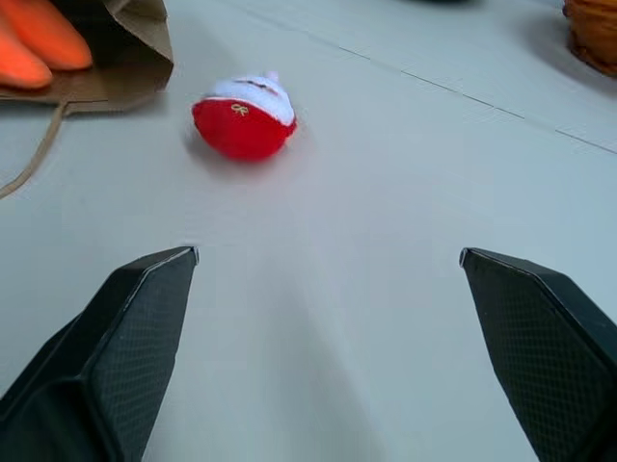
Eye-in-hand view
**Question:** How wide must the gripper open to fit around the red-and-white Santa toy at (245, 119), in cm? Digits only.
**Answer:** 5.2

